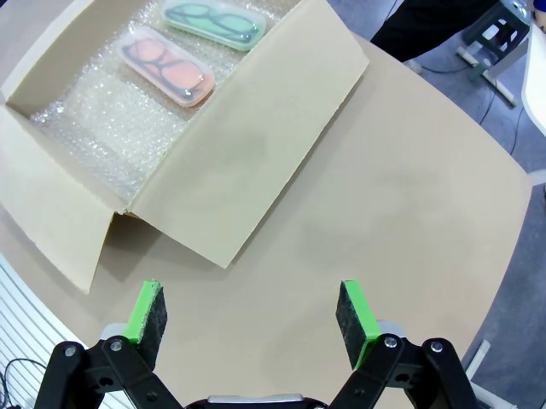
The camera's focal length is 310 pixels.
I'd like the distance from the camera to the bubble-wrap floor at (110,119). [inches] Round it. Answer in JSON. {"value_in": 14}
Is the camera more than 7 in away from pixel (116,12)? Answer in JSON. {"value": true}
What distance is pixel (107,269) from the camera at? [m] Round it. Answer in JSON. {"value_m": 0.35}
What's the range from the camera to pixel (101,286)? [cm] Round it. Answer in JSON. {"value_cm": 35}
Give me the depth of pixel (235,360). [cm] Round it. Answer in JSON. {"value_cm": 34}
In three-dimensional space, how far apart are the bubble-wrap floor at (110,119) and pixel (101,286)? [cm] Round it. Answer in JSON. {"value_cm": 22}
